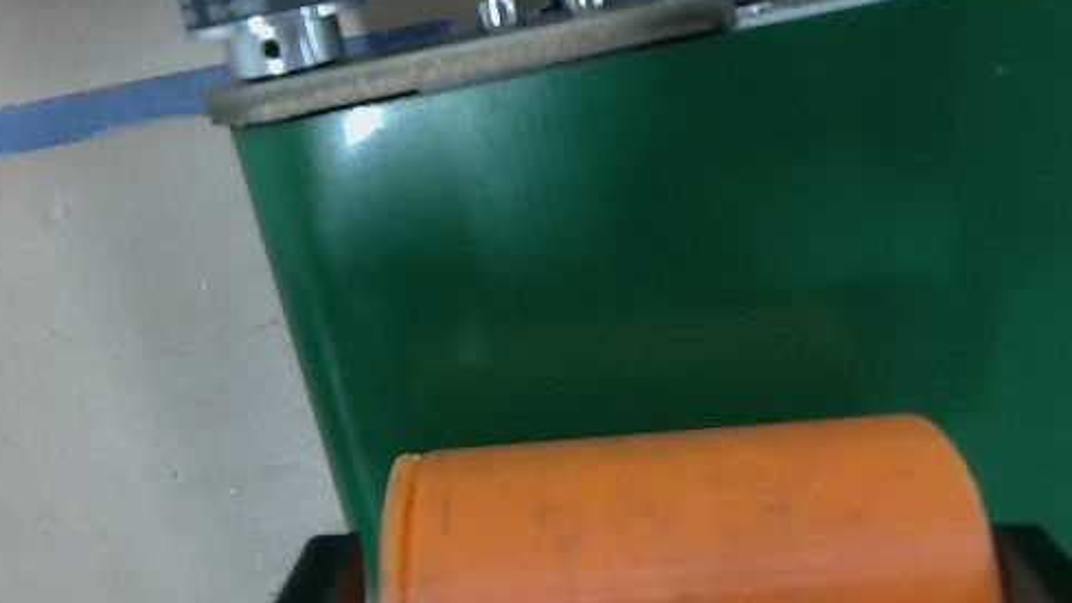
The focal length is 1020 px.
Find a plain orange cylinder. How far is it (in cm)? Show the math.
Position in the image: (807, 562)
Opposite edges: (382, 563), (994, 563)
Apparent span = 994 - 382 = 612 px
True span ~ 8.2 cm
Distance from the camera = focal length * true span / apparent span = 1020 * 8.2 / 612 = 13.7 cm
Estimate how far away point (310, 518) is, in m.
0.247
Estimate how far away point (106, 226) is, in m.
0.226
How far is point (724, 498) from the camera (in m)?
0.141
